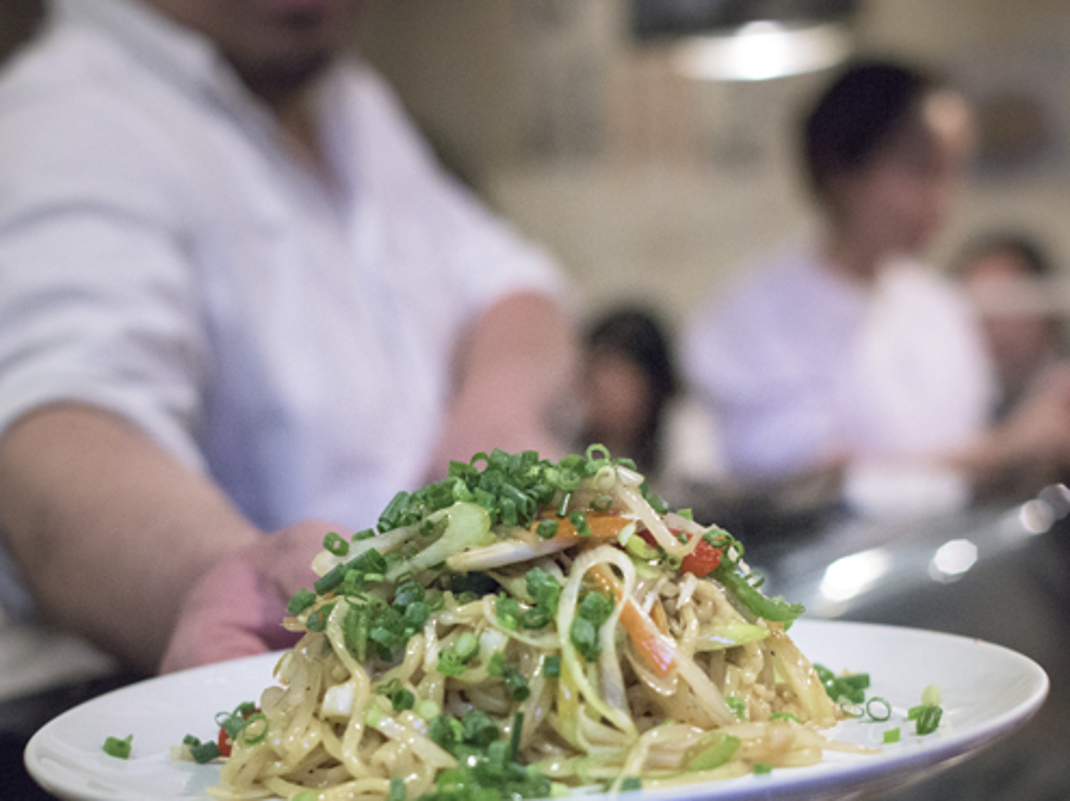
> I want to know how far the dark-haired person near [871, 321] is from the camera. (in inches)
111.5
